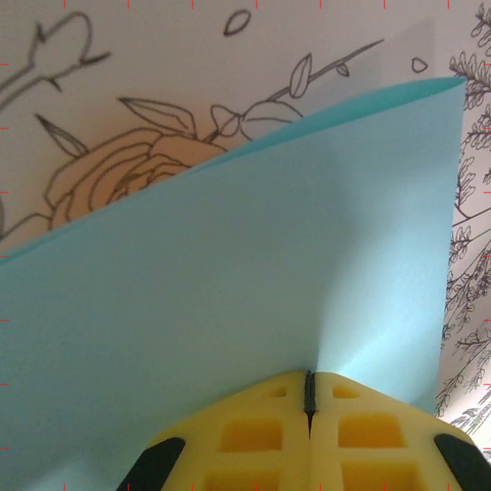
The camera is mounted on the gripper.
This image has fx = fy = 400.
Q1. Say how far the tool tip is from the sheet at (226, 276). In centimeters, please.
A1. about 4.3 cm

